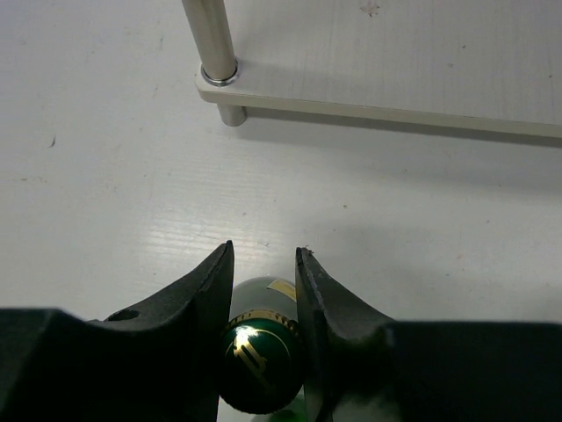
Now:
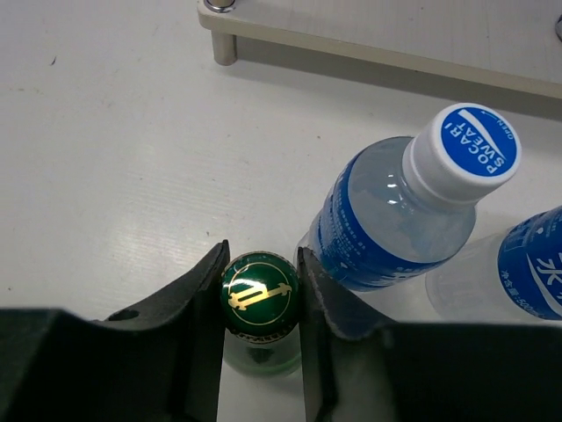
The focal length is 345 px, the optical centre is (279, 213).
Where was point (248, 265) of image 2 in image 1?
moved
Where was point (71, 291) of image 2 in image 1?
hidden
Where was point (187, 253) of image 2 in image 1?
hidden
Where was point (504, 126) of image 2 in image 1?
moved
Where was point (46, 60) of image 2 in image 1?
[46, 141]
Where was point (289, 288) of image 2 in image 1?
moved
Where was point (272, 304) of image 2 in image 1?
moved
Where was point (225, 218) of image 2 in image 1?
hidden
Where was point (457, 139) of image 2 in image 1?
moved
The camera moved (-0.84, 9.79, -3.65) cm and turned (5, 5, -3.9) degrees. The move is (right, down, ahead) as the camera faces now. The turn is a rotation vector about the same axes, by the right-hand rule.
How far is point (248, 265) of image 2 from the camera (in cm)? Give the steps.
Match in image 1: it moved, so can't triangulate
Depth by eye ≈ 11.9 cm
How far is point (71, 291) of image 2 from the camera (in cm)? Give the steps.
Match in image 1: hidden, so can't triangulate
Depth by eye ≈ 27.3 cm
